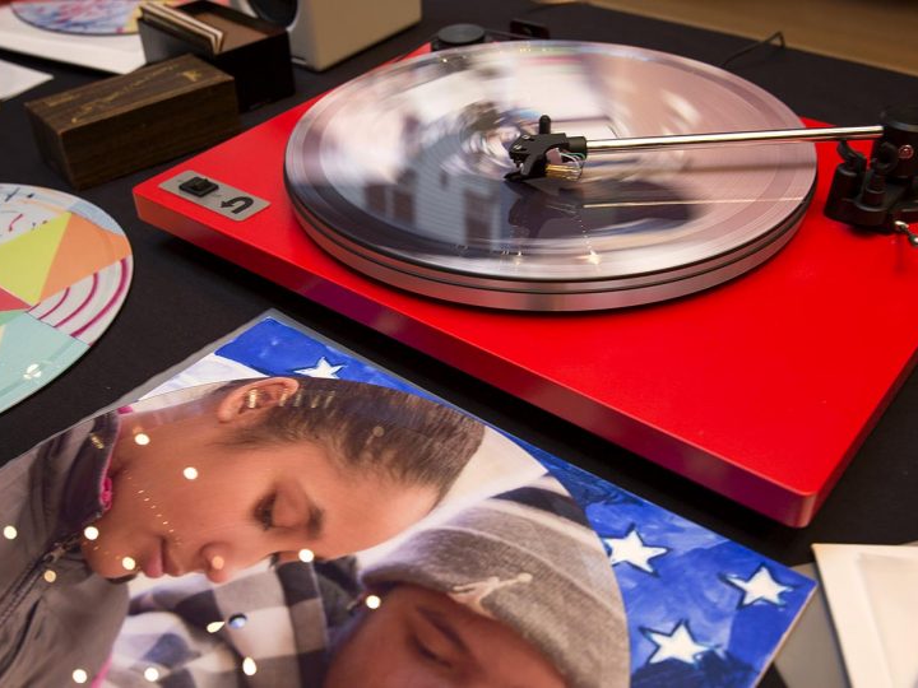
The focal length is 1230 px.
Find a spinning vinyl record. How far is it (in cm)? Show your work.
Pixel: (545, 232)
Opposite edges: (284, 171), (812, 182)
Apparent span = √((812 - 284)² + (182 - 171)²) = 528 px
Actual span ≈ 29.8 cm
Depth = focal length · actual span / apparent span = 1230 · 29.8 / 528 = 69.4 cm
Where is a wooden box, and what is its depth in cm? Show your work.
Pixel: (134, 119)
Opposite edges: (37, 144), (233, 93)
Apparent span = √((233 - 37)² + (144 - 93)²) = 203 px
Actual span ≈ 14.3 cm
Depth = focal length · actual span / apparent span = 1230 · 14.3 / 203 = 86.6 cm
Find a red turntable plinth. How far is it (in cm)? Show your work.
Pixel: (670, 359)
Opposite edges: (140, 213), (912, 359)
Apparent span = √((912 - 140)² + (359 - 213)²) = 786 px
Actual span ≈ 39.9 cm
Depth = focal length · actual span / apparent span = 1230 · 39.9 / 786 = 62.4 cm
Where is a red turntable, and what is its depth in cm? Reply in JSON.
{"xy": [612, 246], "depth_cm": 63.8}
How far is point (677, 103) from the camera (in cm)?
75.8
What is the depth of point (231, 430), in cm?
61.9
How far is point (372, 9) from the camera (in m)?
1.04
